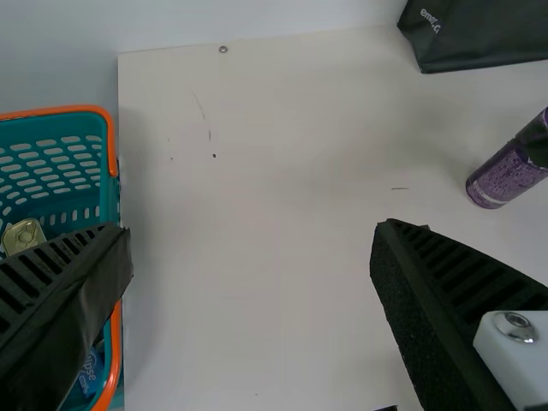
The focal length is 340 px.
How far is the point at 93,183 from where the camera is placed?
0.553 metres

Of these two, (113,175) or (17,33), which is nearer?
(113,175)

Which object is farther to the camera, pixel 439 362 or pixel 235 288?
pixel 235 288

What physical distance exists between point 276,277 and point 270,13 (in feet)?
1.358

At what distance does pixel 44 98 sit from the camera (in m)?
0.579

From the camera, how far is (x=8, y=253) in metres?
0.486

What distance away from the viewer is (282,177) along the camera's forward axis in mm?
452

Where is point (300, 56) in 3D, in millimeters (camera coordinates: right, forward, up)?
(43, 552, 239)

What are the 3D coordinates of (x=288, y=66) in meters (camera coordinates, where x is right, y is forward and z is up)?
(0.023, 0.540, 0.217)

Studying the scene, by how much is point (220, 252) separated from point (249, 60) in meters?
0.323

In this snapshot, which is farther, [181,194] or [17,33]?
[17,33]

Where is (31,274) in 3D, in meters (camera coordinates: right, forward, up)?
(-0.061, 0.083, -0.019)

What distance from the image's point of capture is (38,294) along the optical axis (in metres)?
0.079

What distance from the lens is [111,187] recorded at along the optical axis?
38.1 cm

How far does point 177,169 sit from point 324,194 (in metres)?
0.201

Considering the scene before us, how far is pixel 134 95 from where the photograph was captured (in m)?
0.503

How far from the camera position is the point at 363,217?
1.420 feet

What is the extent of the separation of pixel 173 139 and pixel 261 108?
0.452 ft

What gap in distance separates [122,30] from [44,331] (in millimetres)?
552

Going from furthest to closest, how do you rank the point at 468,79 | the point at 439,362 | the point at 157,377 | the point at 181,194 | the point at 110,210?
1. the point at 468,79
2. the point at 181,194
3. the point at 110,210
4. the point at 157,377
5. the point at 439,362

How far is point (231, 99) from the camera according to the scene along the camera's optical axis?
1.661 feet

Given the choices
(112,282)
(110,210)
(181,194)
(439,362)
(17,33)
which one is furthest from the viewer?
(17,33)

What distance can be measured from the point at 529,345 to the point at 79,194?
635 millimetres
